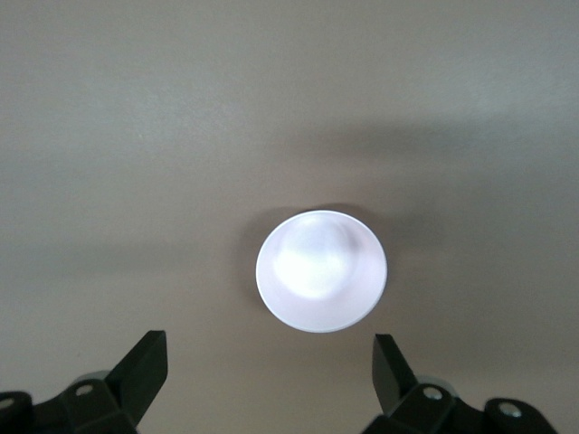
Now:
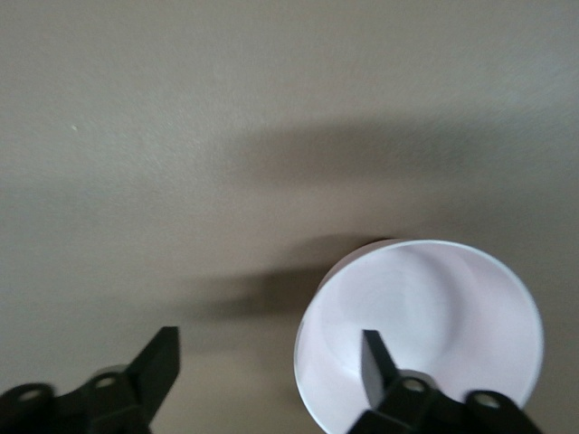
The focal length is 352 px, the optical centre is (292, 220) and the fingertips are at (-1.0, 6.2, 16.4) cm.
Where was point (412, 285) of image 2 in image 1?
[329, 239]
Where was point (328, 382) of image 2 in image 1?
[273, 282]
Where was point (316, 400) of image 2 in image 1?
[266, 292]
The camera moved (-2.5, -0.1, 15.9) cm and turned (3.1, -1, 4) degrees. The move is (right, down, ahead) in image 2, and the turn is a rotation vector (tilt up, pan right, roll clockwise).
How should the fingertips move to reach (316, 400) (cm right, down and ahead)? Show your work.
In image 1: (266, 292)
Lens distortion: small
With the camera's turn undone = (266, 292) rotated by (-3.1, 1, -4) degrees = (278, 313)
Parallax in y = 313 - 400 = -87 px
Pixels from centre = 313 - 220 = 93 px
Depth = (focal length * move down - pixels from centre * move ahead) / parallax = (352 * (-0.1) - 93 * 15.9) / (-87) = (-35.2 - 1478.7) / (-87) = -1513.9 / (-87) = 17.4 cm
Right of the camera = (x - centre x) * depth / focal length = (316 - 292) * 17.4 / 352 = 1.2 cm
Down from the camera = (y - centre y) * depth / focal length = (400 - 220) * 17.4 / 352 = 8.9 cm
From the fingertips = (right, down, depth) - fingertips = (1.2, 8.9, 17.4) - (-1.0, 6.2, 16.4) = (2.2, 2.7, 1.0) cm
Would the fingertips close on that exact spot? no
